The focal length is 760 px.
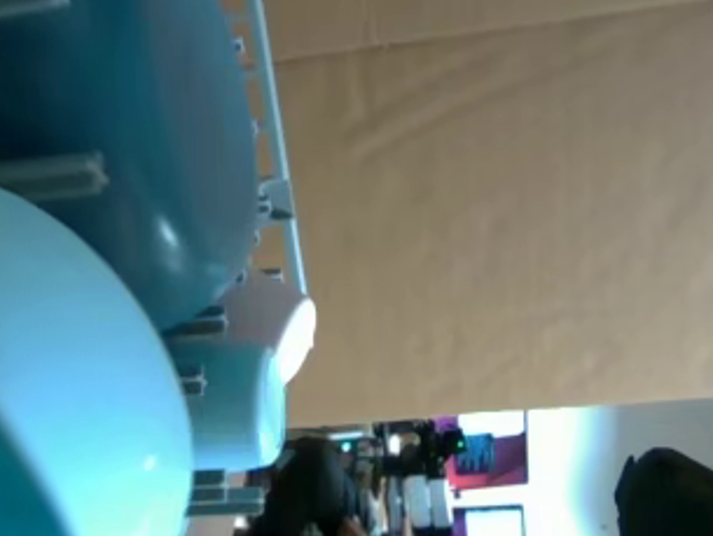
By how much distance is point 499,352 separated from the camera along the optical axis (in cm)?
81.5

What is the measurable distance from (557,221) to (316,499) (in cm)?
144.3

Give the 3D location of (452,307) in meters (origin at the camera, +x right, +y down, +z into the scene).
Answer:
(0.094, 0.039, 0.794)

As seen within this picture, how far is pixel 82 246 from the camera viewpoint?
5.57 inches

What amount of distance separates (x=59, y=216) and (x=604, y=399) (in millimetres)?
712

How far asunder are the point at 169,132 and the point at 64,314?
0.153m

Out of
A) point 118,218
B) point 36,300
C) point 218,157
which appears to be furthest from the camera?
point 218,157

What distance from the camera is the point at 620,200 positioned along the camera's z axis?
738 mm

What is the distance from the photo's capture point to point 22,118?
22.4 cm

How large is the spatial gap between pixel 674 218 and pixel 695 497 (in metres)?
0.711

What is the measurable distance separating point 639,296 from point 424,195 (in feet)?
0.771

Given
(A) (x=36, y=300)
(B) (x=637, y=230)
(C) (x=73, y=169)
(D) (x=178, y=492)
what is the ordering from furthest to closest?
(B) (x=637, y=230) > (C) (x=73, y=169) > (D) (x=178, y=492) > (A) (x=36, y=300)

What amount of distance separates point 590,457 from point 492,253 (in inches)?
114.87

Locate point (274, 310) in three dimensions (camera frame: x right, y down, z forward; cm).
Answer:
(-4.6, 2.3, 42.2)

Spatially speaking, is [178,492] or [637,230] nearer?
[178,492]

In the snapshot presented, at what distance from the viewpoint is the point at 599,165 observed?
0.724 m

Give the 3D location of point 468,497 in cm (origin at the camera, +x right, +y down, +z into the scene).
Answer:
(43.8, 91.6, 318.7)

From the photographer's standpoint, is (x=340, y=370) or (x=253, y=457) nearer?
(x=253, y=457)

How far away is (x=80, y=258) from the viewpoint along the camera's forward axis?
0.138 metres

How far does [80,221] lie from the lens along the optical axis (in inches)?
9.48

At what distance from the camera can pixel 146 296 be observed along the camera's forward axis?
10.94 inches

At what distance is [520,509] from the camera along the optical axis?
10.992 ft
